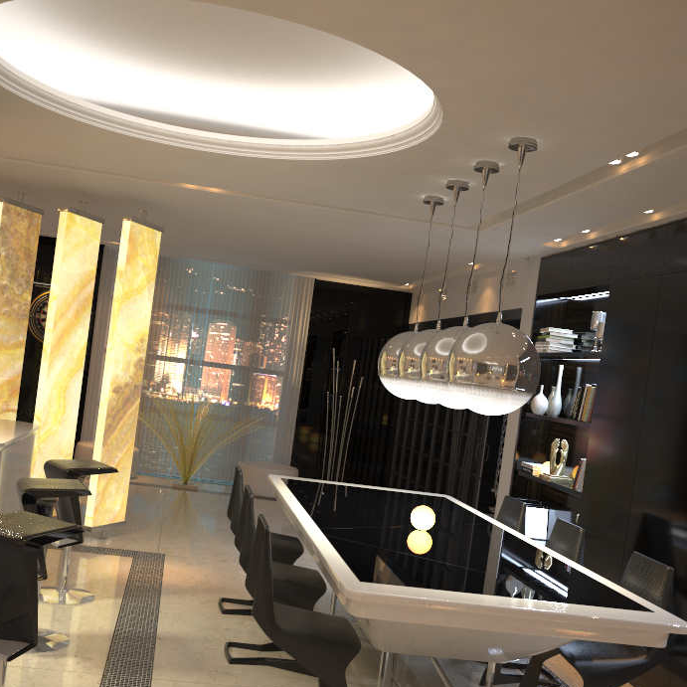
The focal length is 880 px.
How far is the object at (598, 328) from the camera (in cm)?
620.5
